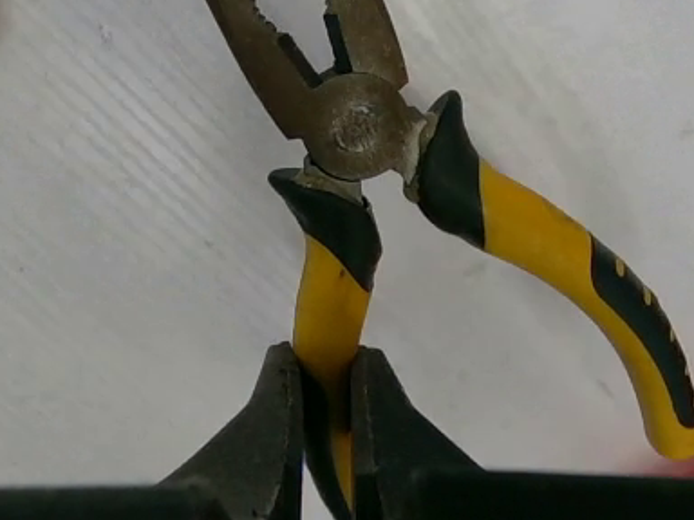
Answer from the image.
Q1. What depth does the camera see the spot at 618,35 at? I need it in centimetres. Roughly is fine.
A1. 17cm

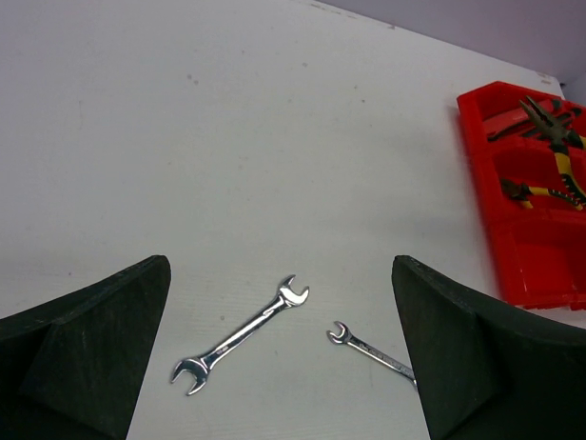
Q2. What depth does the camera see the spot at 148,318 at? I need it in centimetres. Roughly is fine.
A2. 13cm

